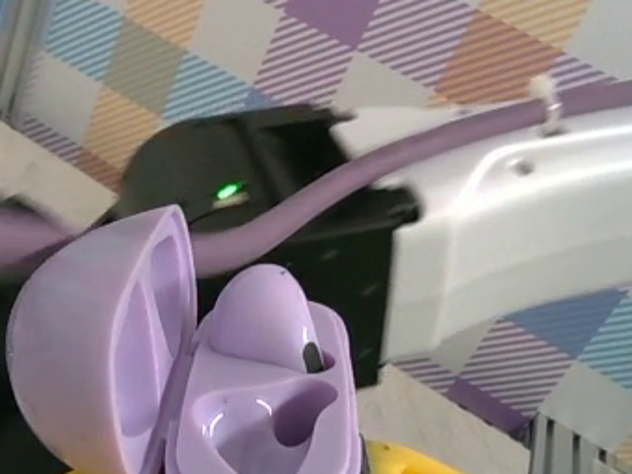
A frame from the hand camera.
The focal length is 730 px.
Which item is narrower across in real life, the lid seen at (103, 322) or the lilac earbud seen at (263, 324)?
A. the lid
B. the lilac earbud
B. the lilac earbud
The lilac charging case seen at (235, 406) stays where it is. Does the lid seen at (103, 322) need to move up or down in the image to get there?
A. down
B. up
A. down
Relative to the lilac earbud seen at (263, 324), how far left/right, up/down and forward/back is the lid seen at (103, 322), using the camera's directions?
Left by 0.6 inches / up by 0.1 inches / back by 0.8 inches.
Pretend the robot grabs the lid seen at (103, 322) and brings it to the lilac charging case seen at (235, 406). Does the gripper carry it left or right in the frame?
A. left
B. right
B. right
